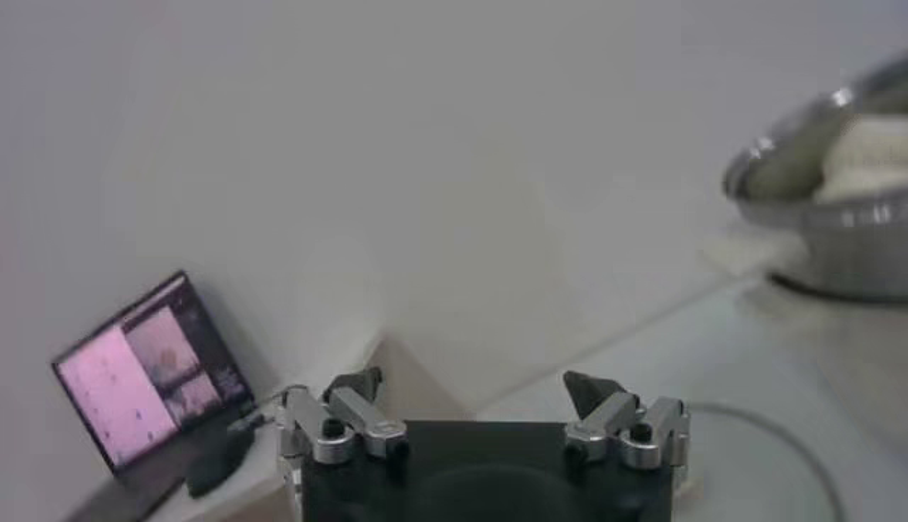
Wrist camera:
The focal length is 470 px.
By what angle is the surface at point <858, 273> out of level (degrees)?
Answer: 89°
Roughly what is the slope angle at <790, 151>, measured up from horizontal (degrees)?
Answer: 85°
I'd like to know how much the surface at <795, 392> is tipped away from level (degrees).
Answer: 0°
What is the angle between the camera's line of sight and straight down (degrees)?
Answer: 80°
